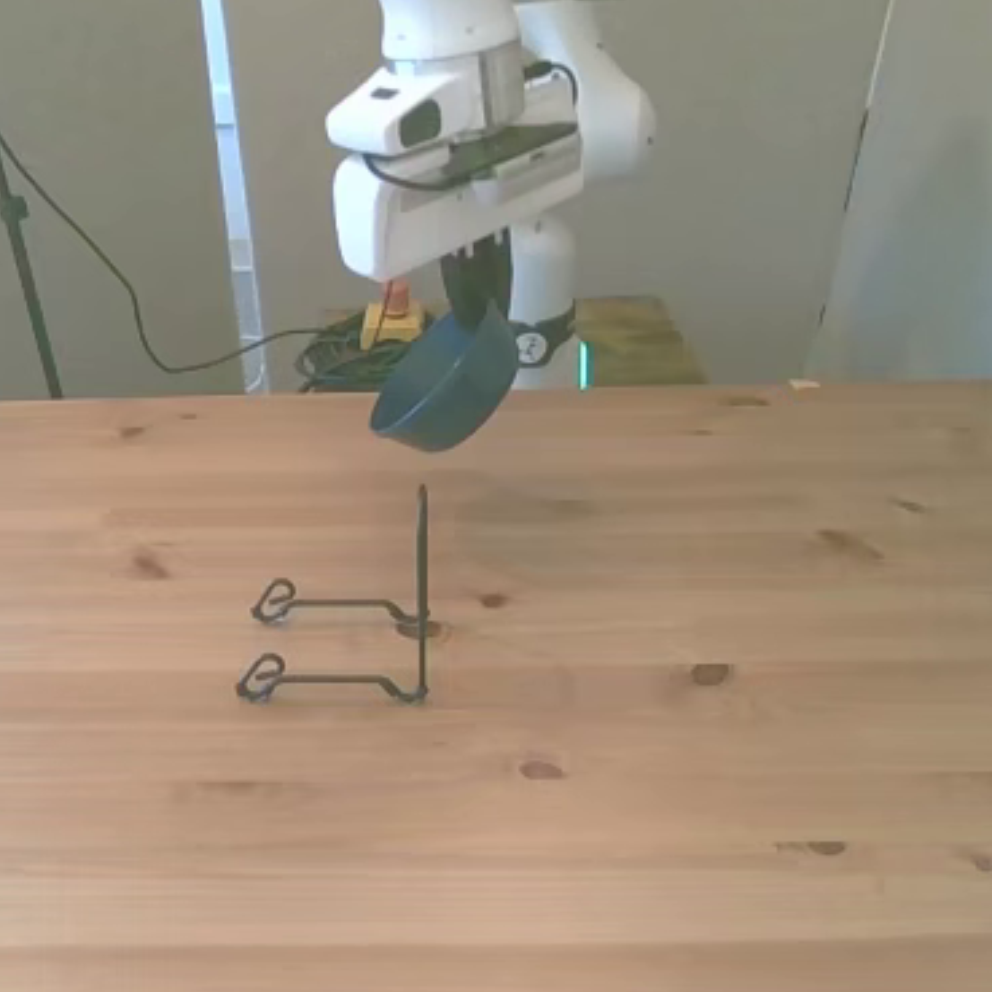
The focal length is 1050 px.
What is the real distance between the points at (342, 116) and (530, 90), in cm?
14.9
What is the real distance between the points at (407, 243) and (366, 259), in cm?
3.1
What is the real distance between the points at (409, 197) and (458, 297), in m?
0.100
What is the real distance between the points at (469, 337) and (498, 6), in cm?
22.7
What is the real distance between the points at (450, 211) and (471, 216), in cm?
2.0
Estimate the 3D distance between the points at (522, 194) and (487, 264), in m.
0.053
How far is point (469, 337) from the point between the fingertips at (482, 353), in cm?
1.9
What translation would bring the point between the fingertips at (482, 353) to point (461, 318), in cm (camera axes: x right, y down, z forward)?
-1.8, -2.3, -1.9
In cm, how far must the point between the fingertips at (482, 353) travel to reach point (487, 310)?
3.9
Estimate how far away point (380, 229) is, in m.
0.656
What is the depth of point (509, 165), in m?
0.711
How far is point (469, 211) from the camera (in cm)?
70.1
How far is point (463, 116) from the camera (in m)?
0.645
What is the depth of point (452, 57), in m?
0.631
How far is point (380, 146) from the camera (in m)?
0.628
